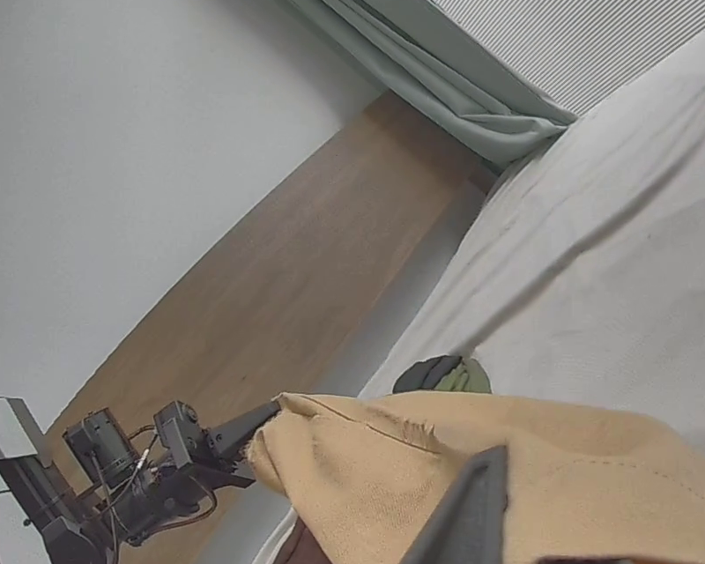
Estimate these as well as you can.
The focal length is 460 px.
Q: What's farther from the viewpoint: the surface at (99, 217) or the surface at (464, 189)?
A: the surface at (464, 189)
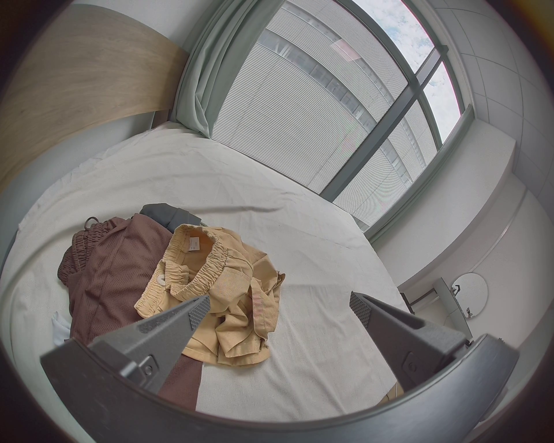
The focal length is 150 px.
Q: What's farther from the viewpoint: the surface at (282, 330) or the surface at (320, 297)?
A: the surface at (320, 297)
